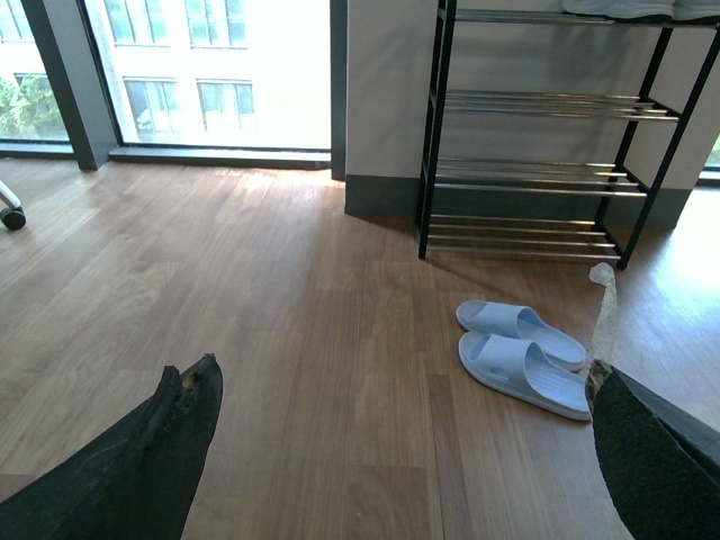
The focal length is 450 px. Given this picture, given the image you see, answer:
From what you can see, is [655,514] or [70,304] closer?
[655,514]

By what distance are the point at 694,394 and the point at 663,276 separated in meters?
0.391

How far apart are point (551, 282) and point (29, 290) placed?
1.137 meters

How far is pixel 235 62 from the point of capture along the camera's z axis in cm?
155.9

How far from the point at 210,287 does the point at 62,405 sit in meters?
0.354

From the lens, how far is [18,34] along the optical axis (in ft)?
4.940

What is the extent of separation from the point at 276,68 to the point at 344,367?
1212mm

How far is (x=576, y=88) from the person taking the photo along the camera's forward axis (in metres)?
1.056

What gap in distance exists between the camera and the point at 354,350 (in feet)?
2.658

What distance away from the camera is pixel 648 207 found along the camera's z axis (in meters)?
1.012

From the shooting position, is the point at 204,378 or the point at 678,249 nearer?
the point at 204,378

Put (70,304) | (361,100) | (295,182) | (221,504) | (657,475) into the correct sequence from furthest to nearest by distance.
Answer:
(295,182), (361,100), (70,304), (221,504), (657,475)

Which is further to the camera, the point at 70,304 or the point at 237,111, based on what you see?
the point at 237,111

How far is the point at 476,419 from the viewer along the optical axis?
692 mm

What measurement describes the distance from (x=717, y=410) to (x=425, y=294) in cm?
52.5

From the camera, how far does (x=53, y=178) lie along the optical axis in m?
1.486

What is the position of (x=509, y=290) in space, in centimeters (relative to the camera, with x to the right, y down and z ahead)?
(32.5, 3.2, 97.4)

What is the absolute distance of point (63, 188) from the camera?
55.67 inches

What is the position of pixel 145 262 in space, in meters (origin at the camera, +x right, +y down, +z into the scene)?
(-0.502, -0.032, 1.050)

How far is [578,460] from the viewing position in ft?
2.084

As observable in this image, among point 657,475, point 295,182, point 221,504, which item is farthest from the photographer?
point 295,182

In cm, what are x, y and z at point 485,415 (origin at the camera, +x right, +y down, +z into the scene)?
(19.7, 21.8, 69.9)
